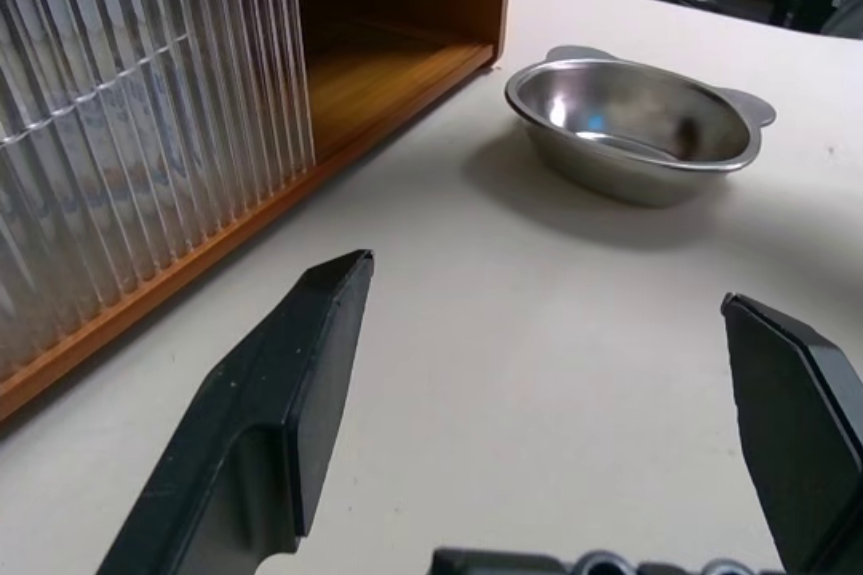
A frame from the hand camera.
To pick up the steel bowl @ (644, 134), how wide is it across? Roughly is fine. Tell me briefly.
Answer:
The steel bowl @ (644, 134): about 134 mm.
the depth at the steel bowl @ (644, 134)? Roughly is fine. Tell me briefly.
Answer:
Roughly 414 mm from the viewpoint.
